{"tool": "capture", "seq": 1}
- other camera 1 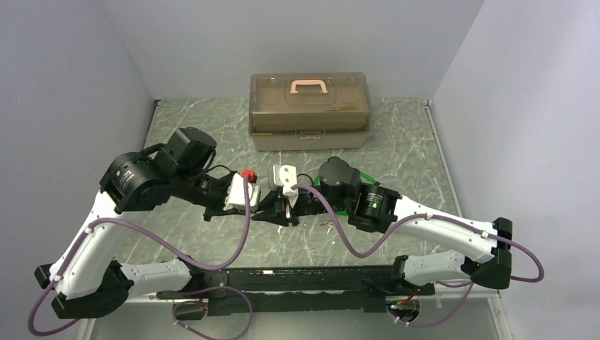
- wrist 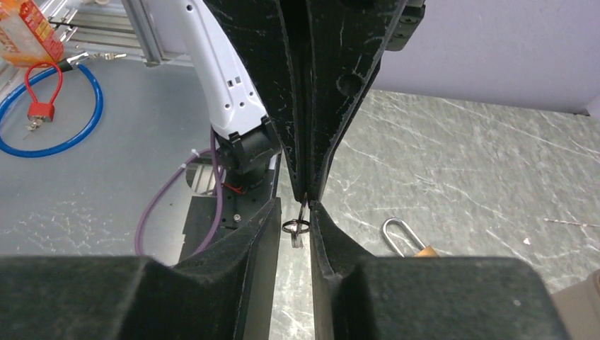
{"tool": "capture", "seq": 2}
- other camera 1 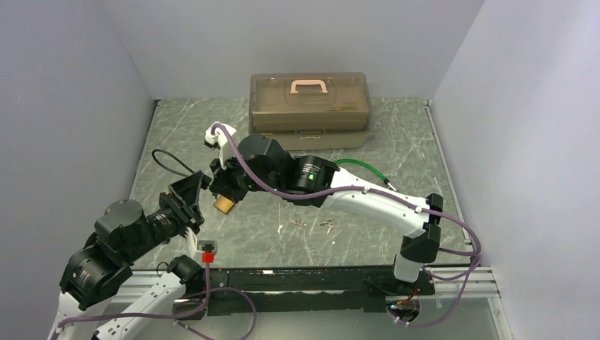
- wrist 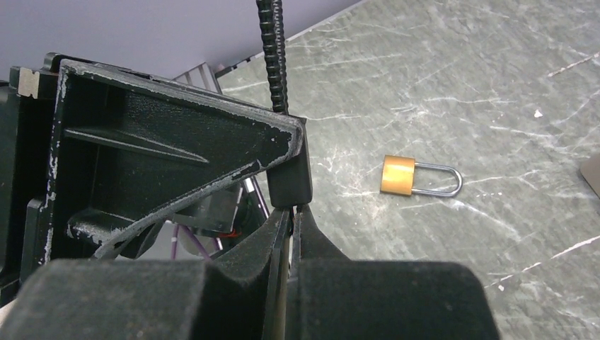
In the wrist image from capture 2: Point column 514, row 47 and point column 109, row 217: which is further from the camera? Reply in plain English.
Seen from the camera, of point column 514, row 47 and point column 109, row 217 the further one is point column 514, row 47.
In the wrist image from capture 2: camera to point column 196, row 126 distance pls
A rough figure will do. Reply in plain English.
Point column 196, row 126 sits 4 inches from the camera.
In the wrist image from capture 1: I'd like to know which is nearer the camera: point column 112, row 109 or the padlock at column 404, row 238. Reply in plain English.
Out of point column 112, row 109 and the padlock at column 404, row 238, closest to the camera is the padlock at column 404, row 238.
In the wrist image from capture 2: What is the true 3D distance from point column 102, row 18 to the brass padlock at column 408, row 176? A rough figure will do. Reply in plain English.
Between point column 102, row 18 and the brass padlock at column 408, row 176, the distance is 20 inches.
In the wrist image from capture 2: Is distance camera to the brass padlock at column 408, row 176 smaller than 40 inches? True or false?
True
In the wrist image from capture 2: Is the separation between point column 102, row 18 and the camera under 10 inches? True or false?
False
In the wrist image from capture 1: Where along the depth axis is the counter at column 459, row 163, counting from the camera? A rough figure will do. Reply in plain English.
From where the picture was taken, the counter at column 459, row 163 is about 23 inches away.
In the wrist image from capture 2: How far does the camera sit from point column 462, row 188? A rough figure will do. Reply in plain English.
The camera is separated from point column 462, row 188 by 18 inches.
